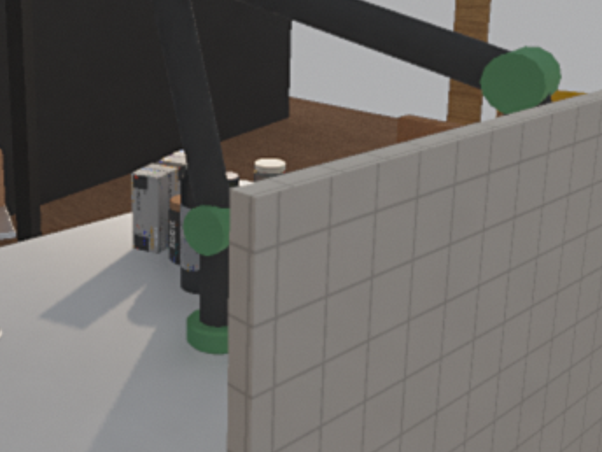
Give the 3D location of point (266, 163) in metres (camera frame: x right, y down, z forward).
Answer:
(-0.071, -0.127, 1.669)

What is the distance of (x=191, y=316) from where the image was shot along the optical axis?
1225 mm

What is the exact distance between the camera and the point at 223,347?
3.901 feet

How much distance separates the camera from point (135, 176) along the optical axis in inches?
58.92

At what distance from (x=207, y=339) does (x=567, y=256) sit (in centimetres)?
58.2

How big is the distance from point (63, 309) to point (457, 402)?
2.642 ft

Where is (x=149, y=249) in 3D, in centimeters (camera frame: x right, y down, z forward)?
(-28.8, 4.6, 153.6)

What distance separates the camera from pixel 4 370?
1110mm

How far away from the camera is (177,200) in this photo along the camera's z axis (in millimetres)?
1464

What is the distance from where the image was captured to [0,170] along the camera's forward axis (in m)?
1.136

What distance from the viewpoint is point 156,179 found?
4.861 feet

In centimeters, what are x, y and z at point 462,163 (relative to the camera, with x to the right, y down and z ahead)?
(11.0, -4.4, 58.3)

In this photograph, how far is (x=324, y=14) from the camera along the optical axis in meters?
1.007

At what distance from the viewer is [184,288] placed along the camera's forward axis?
1386 mm
